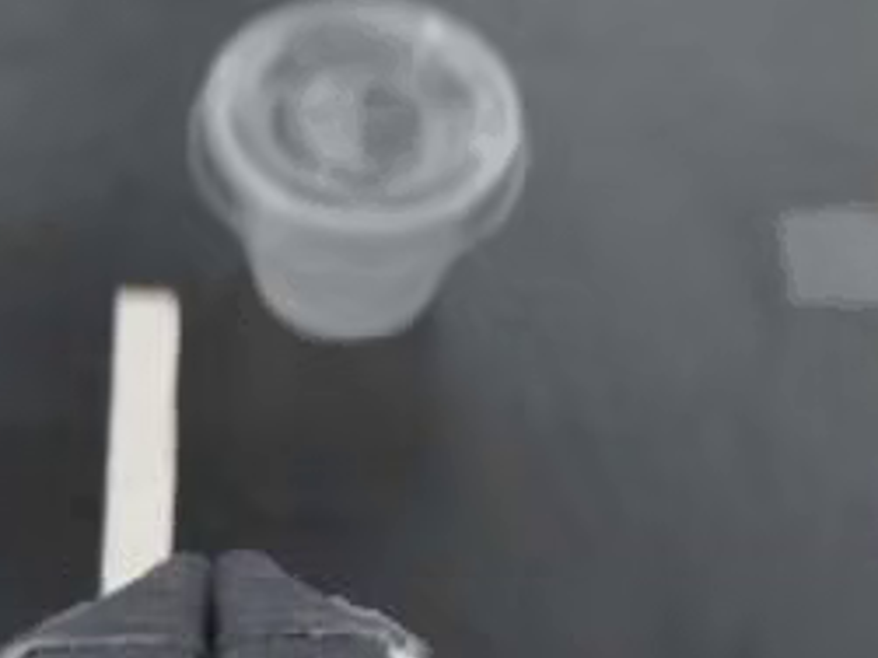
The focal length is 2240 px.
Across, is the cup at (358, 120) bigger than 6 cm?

no

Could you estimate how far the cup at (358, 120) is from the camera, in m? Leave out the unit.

0.306

